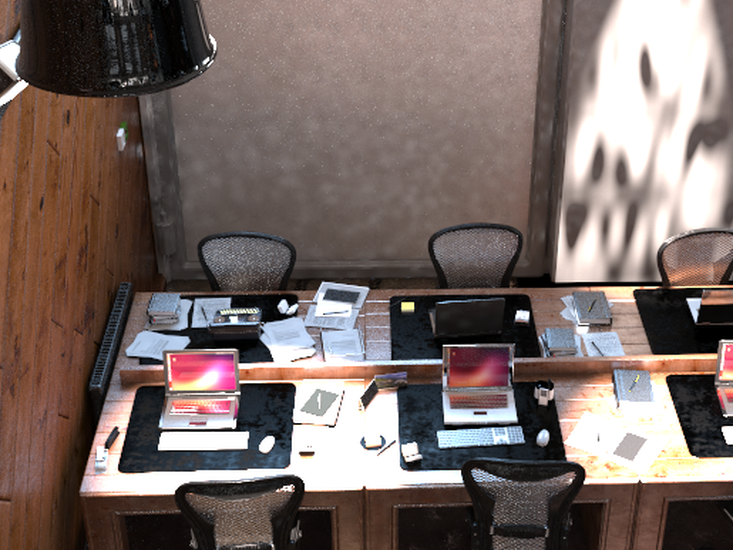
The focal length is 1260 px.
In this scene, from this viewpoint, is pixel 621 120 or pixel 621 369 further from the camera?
pixel 621 120

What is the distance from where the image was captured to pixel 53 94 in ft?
20.4

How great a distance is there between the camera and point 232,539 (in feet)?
20.9

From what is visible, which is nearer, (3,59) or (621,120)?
(3,59)

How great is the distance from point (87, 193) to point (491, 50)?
9.34 ft

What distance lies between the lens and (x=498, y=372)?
22.2 ft

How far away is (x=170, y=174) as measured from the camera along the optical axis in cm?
869

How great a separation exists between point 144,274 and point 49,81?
19.3ft

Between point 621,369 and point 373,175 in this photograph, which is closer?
point 621,369

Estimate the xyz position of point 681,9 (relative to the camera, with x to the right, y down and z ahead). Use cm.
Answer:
(197, -166, 771)

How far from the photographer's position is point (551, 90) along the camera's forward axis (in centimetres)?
832

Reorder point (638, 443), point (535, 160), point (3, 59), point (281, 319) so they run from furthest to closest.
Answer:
1. point (535, 160)
2. point (281, 319)
3. point (638, 443)
4. point (3, 59)

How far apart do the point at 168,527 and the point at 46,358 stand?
1.47 m

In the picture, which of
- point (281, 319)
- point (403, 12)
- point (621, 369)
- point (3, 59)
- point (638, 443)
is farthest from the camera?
point (403, 12)

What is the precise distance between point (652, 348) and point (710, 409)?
595 millimetres

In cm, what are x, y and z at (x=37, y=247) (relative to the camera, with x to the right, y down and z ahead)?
(-150, -13, 594)

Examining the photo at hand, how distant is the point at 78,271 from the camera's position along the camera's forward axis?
6744 millimetres

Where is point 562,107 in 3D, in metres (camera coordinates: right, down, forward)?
(1.29, -1.10, 8.22)

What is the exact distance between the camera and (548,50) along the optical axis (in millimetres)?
8166

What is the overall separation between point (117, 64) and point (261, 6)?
5.48 metres

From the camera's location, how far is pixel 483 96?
8418 millimetres

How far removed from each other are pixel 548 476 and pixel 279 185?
3598mm

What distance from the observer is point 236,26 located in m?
8.16
